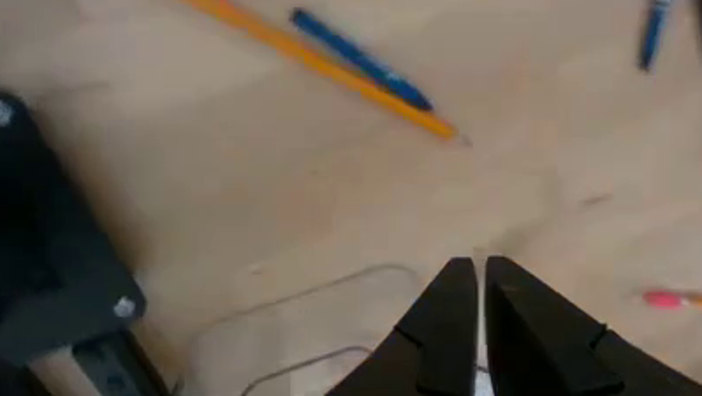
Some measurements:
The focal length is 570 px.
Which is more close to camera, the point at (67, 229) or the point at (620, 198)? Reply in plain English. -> For the point at (67, 229) versus the point at (620, 198), closer to the camera is the point at (67, 229).
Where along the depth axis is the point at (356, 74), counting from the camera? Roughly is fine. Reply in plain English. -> The point at (356, 74) lies at roughly 12 inches from the camera.
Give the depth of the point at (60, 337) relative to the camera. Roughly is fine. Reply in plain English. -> The distance between the lens and the point at (60, 337) is 12 inches.
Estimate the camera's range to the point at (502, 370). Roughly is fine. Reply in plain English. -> The camera depth at the point at (502, 370) is 3 inches.
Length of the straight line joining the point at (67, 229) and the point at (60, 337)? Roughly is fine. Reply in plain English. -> The vector from the point at (67, 229) to the point at (60, 337) has a length of 2 inches.
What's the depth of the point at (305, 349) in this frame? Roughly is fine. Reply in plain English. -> From where the picture was taken, the point at (305, 349) is about 14 inches away.
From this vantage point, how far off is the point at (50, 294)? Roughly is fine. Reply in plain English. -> The distance from the camera to the point at (50, 294) is 11 inches.
